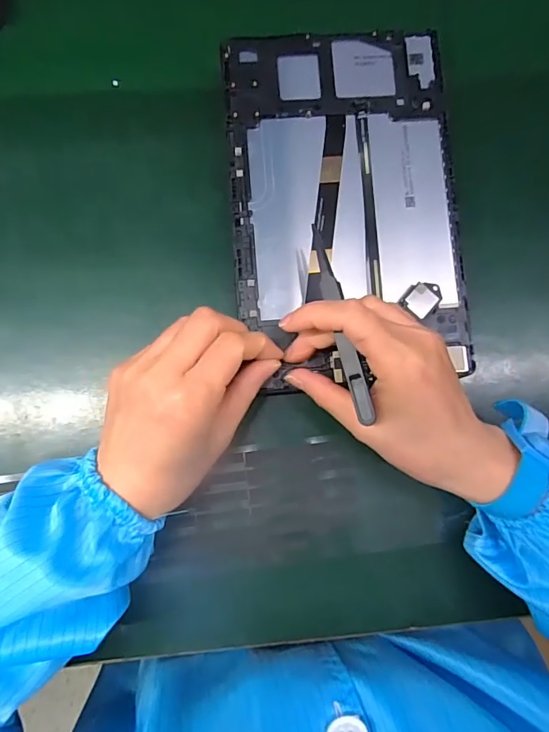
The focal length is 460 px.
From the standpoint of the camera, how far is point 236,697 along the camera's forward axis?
0.804 ft

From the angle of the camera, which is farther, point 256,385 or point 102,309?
point 102,309

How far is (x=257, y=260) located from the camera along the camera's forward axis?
30.0cm

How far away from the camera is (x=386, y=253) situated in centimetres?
30.0

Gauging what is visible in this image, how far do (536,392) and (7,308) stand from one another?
1.231ft

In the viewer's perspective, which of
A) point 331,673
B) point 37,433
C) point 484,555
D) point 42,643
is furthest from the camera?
point 37,433

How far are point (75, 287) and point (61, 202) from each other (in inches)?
2.39

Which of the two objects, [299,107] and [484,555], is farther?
[299,107]

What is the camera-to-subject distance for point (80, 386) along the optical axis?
0.31 m

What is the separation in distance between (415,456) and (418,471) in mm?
11

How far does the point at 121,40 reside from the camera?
0.35 m

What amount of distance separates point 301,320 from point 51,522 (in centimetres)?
16.6

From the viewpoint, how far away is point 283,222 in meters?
0.30

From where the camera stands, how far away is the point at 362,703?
0.764 feet

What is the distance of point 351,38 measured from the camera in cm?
31.7

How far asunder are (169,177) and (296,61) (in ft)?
0.39

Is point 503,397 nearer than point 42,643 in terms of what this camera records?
No

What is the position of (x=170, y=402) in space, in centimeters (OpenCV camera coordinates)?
(-5.3, 1.8, 22.9)

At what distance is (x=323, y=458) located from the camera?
34.1 cm

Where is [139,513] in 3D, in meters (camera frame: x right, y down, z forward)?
(-0.074, 0.081, 0.248)

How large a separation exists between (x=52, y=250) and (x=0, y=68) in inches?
5.83

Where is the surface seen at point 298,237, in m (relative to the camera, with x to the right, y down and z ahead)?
(0.016, -0.086, 0.304)

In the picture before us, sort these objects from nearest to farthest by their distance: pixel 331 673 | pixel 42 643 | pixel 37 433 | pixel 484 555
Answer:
pixel 42 643
pixel 331 673
pixel 484 555
pixel 37 433
